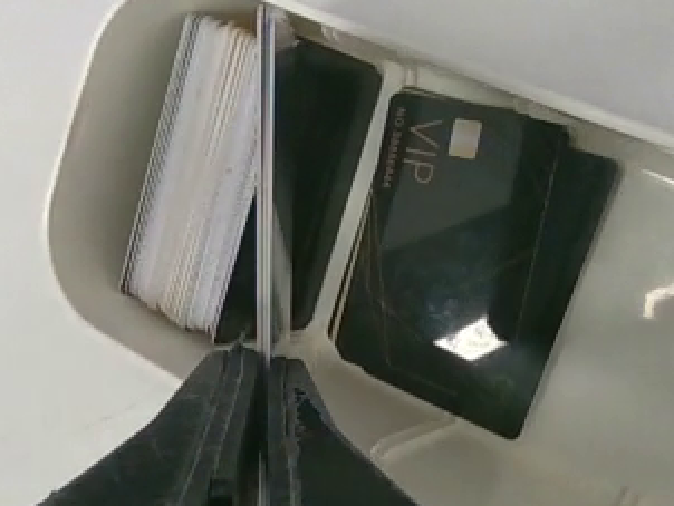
Relative to the camera, the spot at (x=61, y=429) sits at a depth of 35.2 cm.
Along the camera's viewing axis, the spot at (x=378, y=74) is 27.6 cm out.
From where the picture was taken, the spot at (x=402, y=462) is about 27.4 cm away.
Of the two, the spot at (x=349, y=482) and the spot at (x=126, y=368), the farther is the spot at (x=126, y=368).
The spot at (x=208, y=212) sits 24.6 cm from the camera.
In camera coordinates, the spot at (x=110, y=244) has a depth of 26.4 cm.
The segment joining the spot at (x=349, y=482) and the spot at (x=402, y=462) has a length of 19.2 cm.
